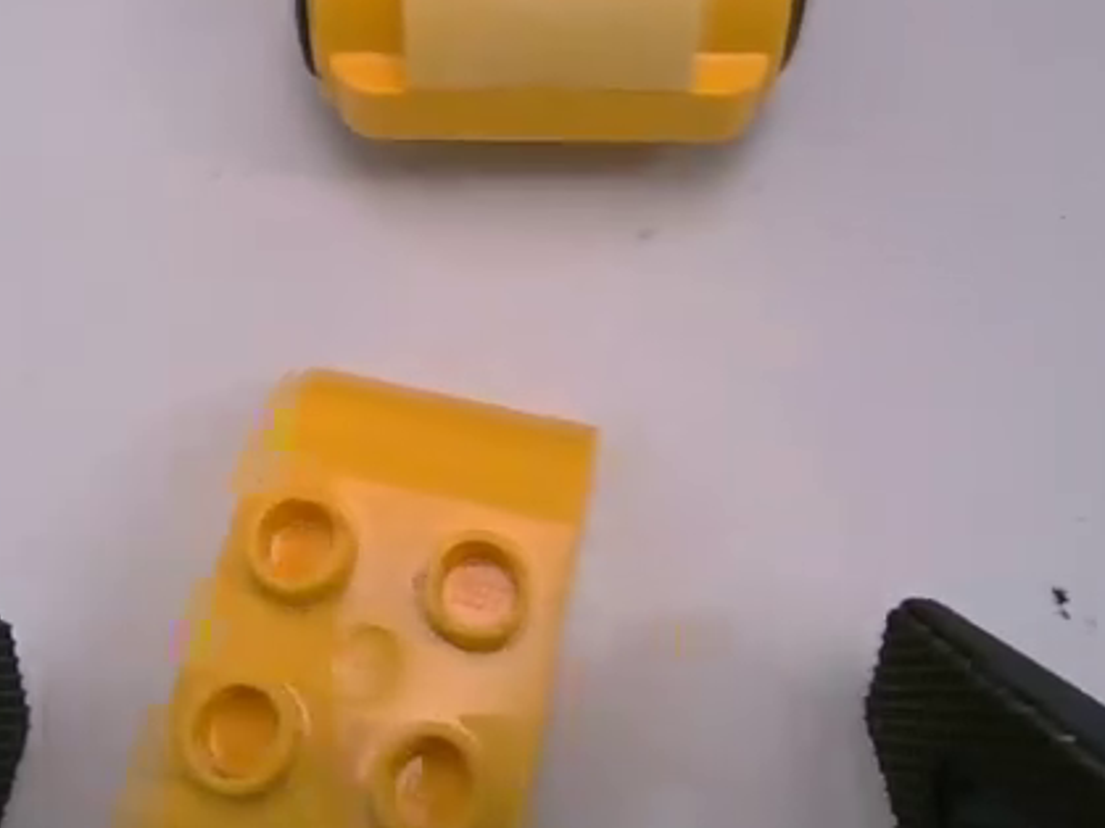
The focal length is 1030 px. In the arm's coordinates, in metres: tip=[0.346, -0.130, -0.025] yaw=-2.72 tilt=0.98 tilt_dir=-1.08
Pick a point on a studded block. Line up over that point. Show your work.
Studded block: at (370, 681)
Spot straight below the gripper: (449, 665)
Offset right in the image ≈ -0.006 m
Offset up in the image ≈ -0.003 m
Image right, in the arm's axes = (cos(yaw), sin(yaw)) = (cos(-2.72), sin(-2.72)) = (-0.912, -0.409)
Image up, in the arm's axes = (-sin(yaw), cos(yaw)) = (0.409, -0.912)
Move = offset right · image right + offset up · image up = -0.006 · (-0.912, -0.409) + (-0.003) · (0.409, -0.912) = (0.004, 0.005) m
Goal = tip + move = (0.346, -0.130) + (0.004, 0.005) = (0.350, -0.125) m
Distance to move = √(0.004² + 0.005²) = 0.006 m
Lined up before the move (within 0.02 m)? 0.006 < 0.02, so yes
